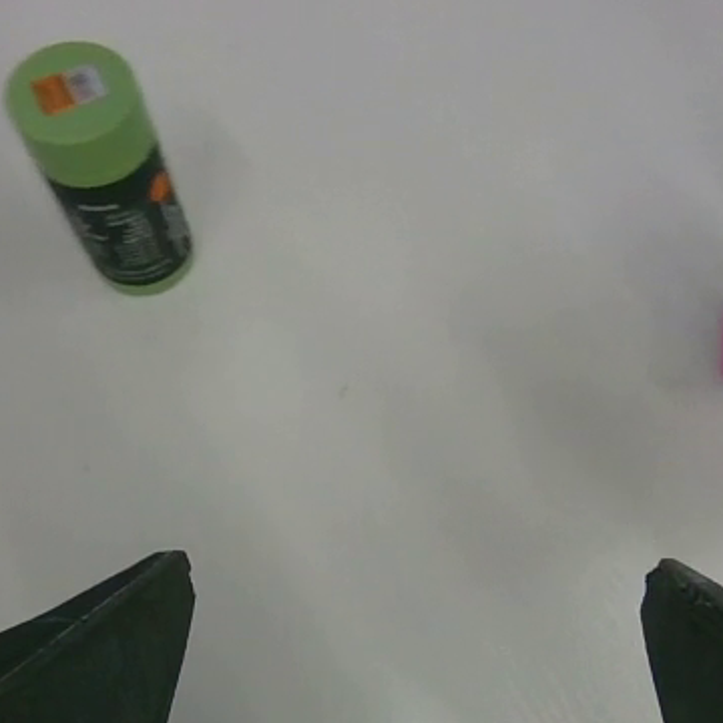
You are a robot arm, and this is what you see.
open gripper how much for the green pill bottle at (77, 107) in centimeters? 4.5 cm
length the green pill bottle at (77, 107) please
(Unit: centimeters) 11.2 cm
